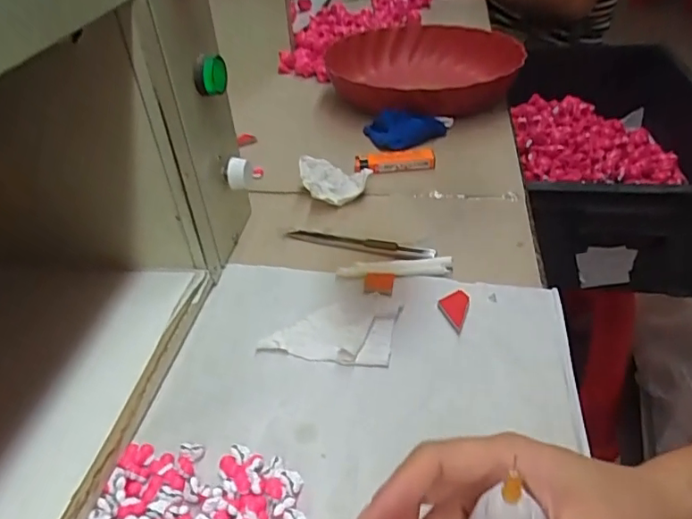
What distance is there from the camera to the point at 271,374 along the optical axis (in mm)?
370

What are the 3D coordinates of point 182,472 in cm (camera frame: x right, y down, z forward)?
(-9.1, 11.9, 31.2)

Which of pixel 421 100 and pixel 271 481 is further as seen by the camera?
pixel 421 100

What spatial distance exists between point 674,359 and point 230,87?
35.22 inches

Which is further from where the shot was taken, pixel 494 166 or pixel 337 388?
pixel 494 166

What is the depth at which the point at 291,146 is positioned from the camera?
2.706 feet

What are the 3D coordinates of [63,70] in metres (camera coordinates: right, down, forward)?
(-0.174, -0.117, 0.345)

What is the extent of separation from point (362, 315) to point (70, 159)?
231 millimetres

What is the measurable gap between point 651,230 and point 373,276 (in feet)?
1.388

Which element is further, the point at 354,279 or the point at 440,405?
the point at 354,279

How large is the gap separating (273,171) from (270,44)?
183 millimetres

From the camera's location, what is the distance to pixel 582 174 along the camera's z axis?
818 mm

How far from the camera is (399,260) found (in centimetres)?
44.3

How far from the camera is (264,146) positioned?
2.755ft

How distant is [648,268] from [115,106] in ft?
2.133

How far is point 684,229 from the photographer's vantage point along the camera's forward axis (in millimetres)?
666

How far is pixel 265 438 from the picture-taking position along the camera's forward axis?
32.9 centimetres

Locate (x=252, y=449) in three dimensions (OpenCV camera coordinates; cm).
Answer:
(-5.4, 11.0, 32.2)

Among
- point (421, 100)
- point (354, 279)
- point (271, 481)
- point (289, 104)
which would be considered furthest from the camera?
point (289, 104)

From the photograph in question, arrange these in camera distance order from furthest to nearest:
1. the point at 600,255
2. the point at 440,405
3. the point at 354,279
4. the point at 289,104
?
the point at 289,104, the point at 600,255, the point at 354,279, the point at 440,405

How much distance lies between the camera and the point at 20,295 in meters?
0.439

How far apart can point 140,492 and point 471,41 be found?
0.642 m

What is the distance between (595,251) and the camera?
2.307ft
